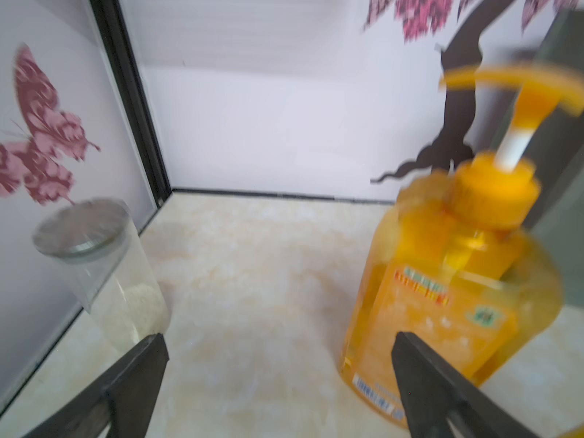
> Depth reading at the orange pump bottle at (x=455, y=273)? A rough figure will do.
Estimated at 134 millimeters.
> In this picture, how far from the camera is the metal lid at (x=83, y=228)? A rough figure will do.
About 188 millimeters from the camera.
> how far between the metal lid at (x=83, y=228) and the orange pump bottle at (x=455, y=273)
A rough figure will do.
It's about 260 millimeters.
